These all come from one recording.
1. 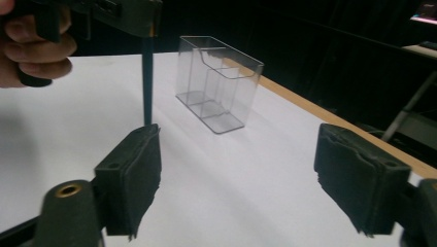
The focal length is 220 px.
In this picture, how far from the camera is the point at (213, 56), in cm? About 34.6 centimetres.
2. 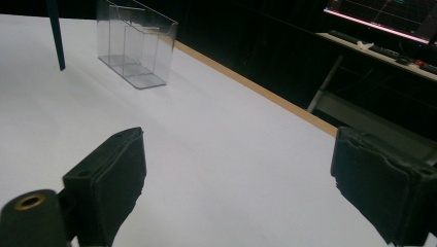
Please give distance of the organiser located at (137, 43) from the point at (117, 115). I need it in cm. About 10.6 centimetres.
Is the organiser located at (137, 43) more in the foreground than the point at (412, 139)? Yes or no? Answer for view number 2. Yes.
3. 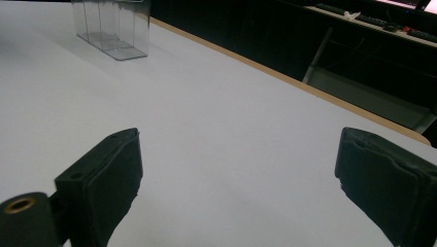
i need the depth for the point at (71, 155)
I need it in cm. About 18.3 centimetres.
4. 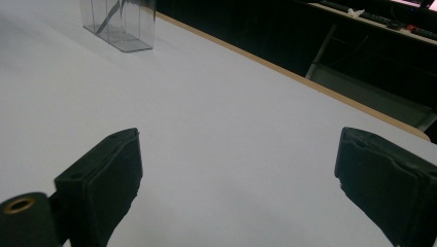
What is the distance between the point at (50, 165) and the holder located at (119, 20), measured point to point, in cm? About 24.2 centimetres.
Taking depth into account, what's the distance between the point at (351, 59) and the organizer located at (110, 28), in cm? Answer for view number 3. About 159.8 centimetres.
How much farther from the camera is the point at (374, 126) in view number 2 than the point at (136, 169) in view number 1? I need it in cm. 145.2 centimetres.
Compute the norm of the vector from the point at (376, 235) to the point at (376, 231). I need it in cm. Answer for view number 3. About 0.6 centimetres.
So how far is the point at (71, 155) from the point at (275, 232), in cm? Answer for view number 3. About 17.4 centimetres.
